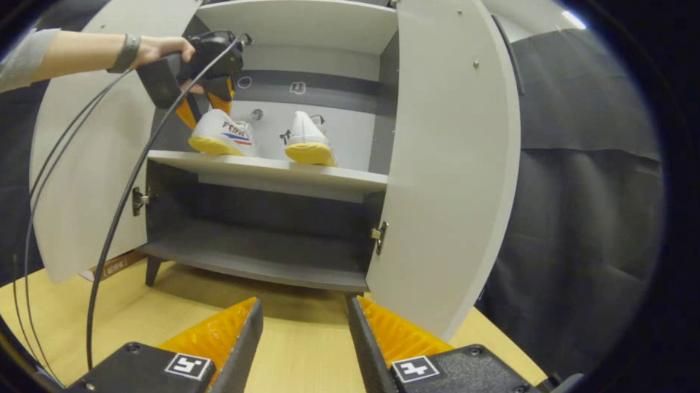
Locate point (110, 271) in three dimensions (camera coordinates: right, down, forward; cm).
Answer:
(-53.9, 19.3, 30.7)

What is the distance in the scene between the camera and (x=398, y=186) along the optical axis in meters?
0.333

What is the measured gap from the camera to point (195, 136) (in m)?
0.297

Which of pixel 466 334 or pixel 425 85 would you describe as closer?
pixel 425 85

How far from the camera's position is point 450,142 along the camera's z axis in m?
0.216

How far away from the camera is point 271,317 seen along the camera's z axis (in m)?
0.386

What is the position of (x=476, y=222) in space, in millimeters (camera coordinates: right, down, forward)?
(100, 21, 166)

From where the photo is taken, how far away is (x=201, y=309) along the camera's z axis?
34.3 centimetres

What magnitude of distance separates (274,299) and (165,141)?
1.533 feet

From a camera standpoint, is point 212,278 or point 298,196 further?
point 298,196

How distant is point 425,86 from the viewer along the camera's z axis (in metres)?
0.269

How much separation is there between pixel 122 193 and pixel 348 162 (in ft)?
1.793

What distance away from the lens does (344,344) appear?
345 mm

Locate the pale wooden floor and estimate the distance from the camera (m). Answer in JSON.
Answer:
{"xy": [304, 390], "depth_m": 0.221}

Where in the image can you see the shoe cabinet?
(289, 17)

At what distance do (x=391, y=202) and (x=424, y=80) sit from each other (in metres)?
0.202

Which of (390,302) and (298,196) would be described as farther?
(298,196)

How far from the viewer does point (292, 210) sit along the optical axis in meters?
0.611

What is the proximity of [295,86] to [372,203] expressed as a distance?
43.4 cm
